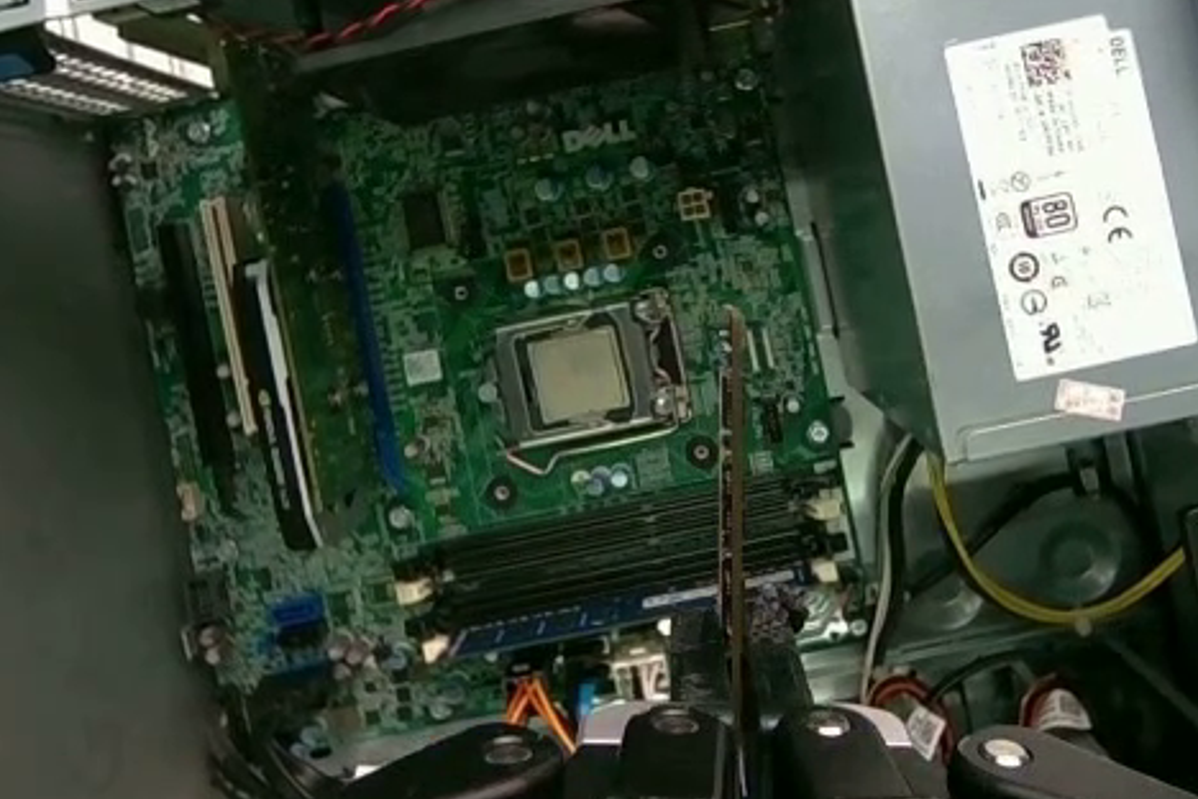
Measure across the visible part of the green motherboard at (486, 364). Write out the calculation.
Real size ≈ 24.1 cm
Opposite edges: (167, 416), (809, 312)
Size in pixels = sqrt((809 - 167)^2 + (416 - 312)^2) = 650 px
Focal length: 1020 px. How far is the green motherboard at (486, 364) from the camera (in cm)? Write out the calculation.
Depth = focal length * real size / size in pixels = 1020 * 24.1 / 650 = 37.8 cm
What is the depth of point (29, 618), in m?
0.289
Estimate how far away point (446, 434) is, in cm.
37.3
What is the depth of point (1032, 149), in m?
0.229
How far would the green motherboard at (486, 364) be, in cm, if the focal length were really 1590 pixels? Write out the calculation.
Depth = focal length * real size / size in pixels = 1590 * 24.1 / 650 = 59.0 cm
